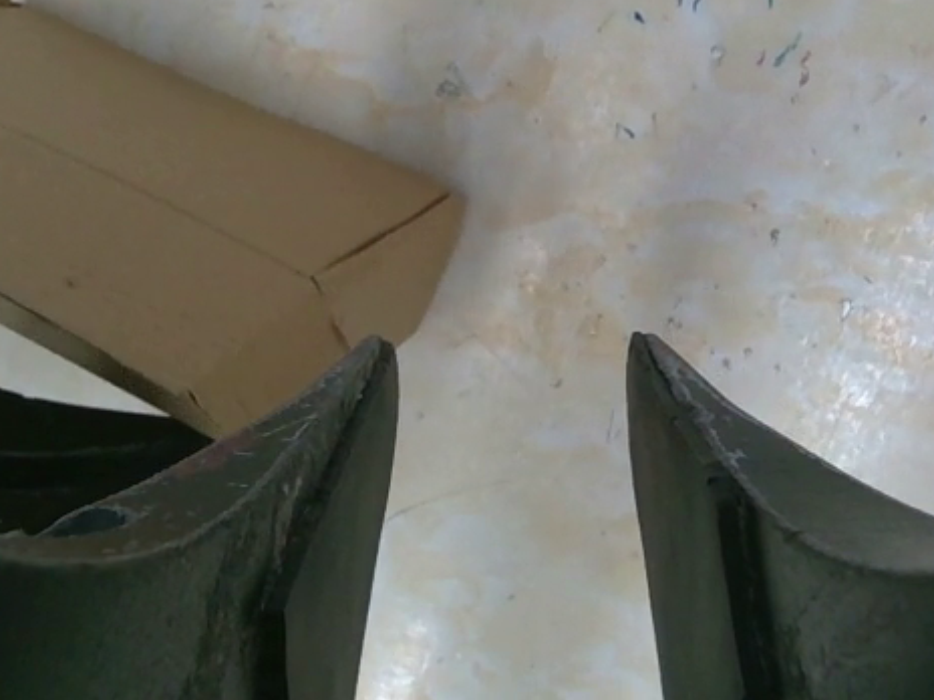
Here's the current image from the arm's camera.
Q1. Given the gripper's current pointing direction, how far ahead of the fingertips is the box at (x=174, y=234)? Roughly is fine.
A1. 0.04 meters

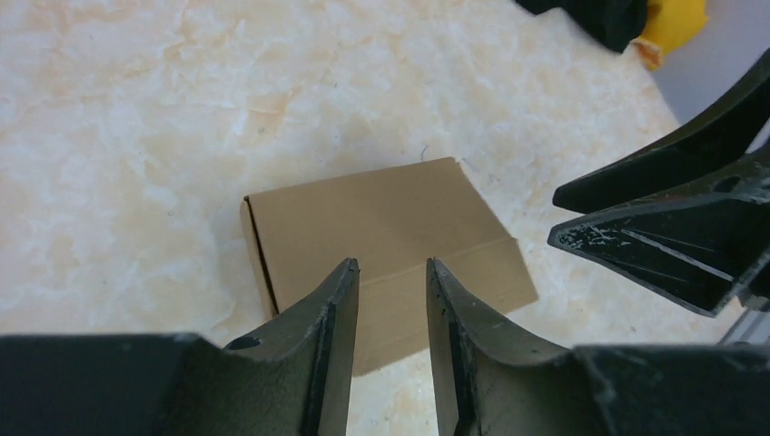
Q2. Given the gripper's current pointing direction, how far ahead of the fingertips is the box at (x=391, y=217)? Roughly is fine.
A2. 0.11 meters

